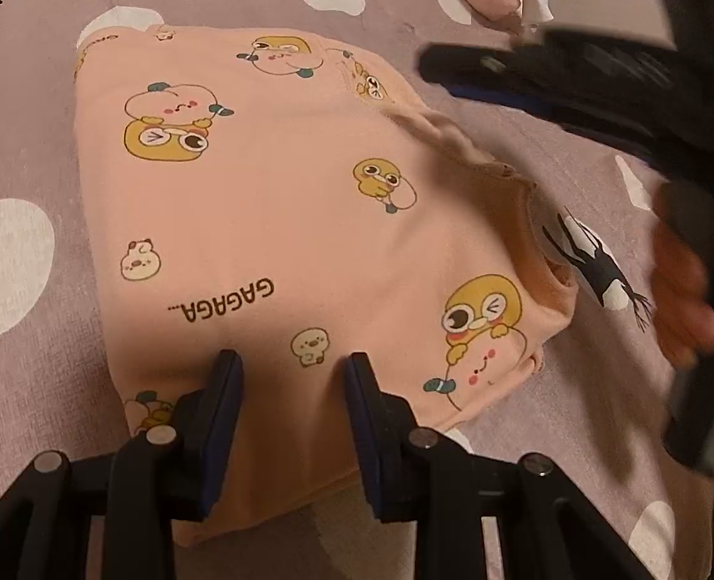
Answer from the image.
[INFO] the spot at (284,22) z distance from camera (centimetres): 24.7
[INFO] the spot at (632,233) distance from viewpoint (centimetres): 26.7
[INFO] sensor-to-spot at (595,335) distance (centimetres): 19.1
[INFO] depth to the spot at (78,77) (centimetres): 12.7
